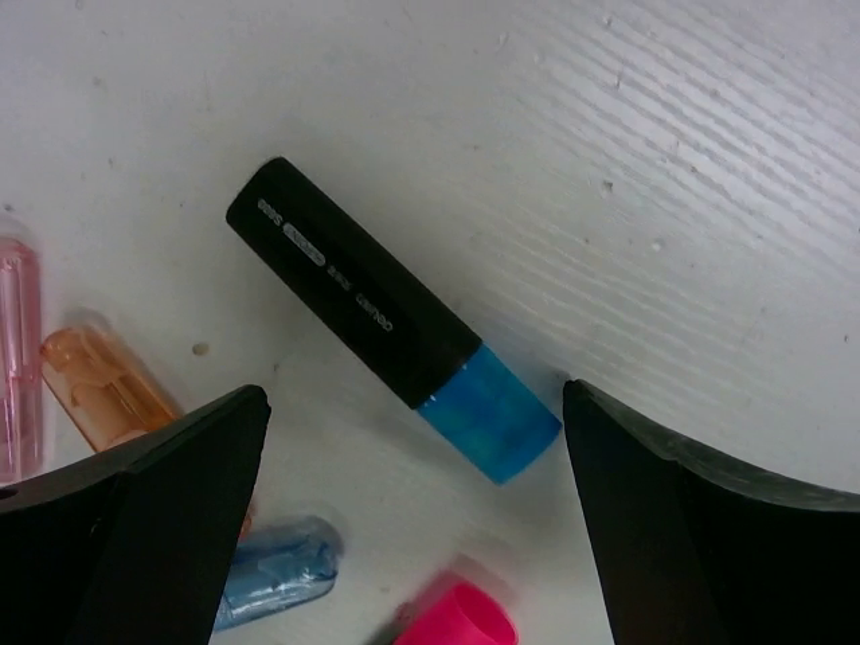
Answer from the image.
* **the pink marker at pixel (19, 265) side relative to gripper (left/right):** left
* **the translucent blue cap left or right of hand:** right
